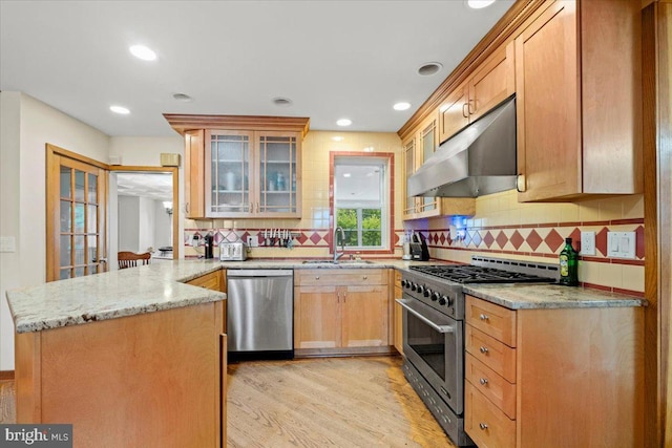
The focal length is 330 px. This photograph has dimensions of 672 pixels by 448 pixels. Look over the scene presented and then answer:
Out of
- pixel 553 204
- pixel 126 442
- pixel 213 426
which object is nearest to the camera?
pixel 126 442

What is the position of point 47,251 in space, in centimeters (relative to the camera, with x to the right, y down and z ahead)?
(-268, 25, 303)

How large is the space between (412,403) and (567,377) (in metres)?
1.16

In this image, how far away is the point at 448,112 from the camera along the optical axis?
8.41 feet

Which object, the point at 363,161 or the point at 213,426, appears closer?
the point at 213,426

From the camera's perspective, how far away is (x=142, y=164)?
395 cm

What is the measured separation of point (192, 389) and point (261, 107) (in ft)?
8.47

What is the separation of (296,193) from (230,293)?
4.01ft

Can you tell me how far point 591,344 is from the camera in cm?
139

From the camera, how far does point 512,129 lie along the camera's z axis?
1812 millimetres

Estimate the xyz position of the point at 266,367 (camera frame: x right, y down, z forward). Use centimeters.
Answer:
(-63, 129, 291)

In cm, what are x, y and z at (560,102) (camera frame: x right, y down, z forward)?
(101, -55, 146)

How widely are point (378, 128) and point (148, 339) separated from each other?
317cm

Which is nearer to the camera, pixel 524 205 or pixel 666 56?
pixel 666 56

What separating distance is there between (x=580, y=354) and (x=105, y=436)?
1.80m

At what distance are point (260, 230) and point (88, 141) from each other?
82.8 inches

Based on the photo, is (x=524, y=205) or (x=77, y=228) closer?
(x=524, y=205)

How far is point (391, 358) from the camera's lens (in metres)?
3.12

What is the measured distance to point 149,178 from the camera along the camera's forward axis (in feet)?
21.9

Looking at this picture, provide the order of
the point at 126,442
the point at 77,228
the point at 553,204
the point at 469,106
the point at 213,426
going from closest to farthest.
1. the point at 126,442
2. the point at 213,426
3. the point at 553,204
4. the point at 469,106
5. the point at 77,228

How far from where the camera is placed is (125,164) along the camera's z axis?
13.0 ft

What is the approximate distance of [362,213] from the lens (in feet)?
13.0

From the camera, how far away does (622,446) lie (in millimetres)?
1379
